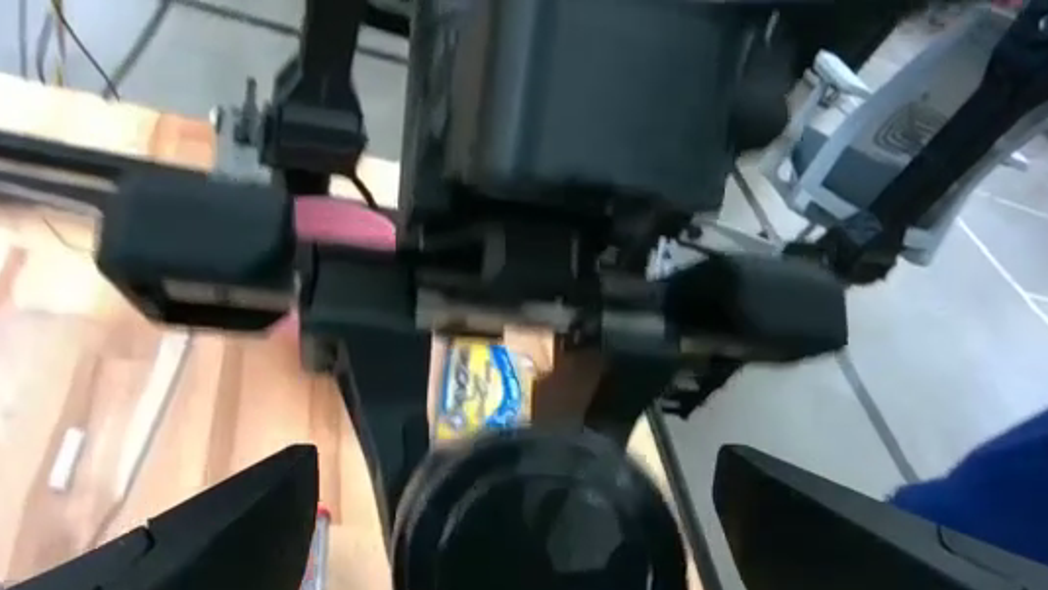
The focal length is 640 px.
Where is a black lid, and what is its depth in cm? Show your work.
Position in the image: (539, 549)
Endpoints: (394, 567), (684, 563)
Size in the image = √((684 − 394)² + (567 − 563)²) = 290 px
Real size ≈ 4.1 cm
Depth = focal length × real size ÷ size in the image = 640 × 4.1 ÷ 290 = 9.0 cm
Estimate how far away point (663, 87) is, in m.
0.104
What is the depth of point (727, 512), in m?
0.102
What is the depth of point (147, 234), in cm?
12.7
